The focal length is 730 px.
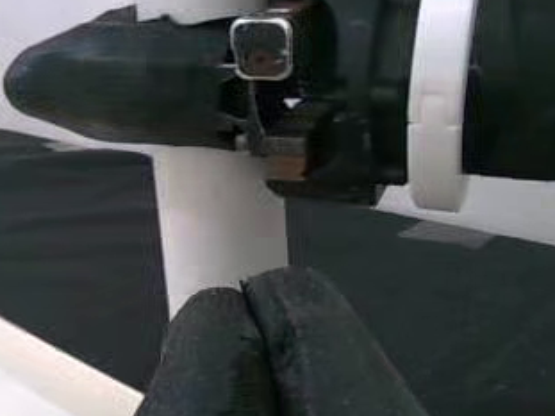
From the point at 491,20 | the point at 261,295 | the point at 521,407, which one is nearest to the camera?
the point at 261,295

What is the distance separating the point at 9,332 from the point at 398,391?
0.297 meters

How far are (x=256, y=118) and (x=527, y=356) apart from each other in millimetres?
267

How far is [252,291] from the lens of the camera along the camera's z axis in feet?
0.295

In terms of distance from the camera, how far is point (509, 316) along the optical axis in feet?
1.360

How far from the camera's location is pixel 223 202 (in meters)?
0.186

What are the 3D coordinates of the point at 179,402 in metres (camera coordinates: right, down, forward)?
(-0.009, 0.018, 0.067)

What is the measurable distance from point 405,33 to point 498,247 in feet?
1.212

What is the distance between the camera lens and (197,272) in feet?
0.651

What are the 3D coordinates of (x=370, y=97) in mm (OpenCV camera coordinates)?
(20, -23, 161)

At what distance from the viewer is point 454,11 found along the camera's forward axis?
0.489 ft

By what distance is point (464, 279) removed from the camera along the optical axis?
459 mm

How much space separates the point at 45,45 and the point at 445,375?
259mm

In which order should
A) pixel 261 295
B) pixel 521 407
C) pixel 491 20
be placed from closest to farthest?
pixel 261 295
pixel 491 20
pixel 521 407

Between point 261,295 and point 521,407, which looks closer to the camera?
point 261,295

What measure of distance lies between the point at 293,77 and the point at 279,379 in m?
0.099

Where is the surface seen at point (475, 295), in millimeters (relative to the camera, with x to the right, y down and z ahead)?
(117, 53, 438)

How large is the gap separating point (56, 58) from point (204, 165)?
0.146 feet

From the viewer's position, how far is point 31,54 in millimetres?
179

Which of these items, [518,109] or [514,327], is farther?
[514,327]

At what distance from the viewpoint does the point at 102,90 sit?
0.558ft

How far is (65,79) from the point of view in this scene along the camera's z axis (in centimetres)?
17.3
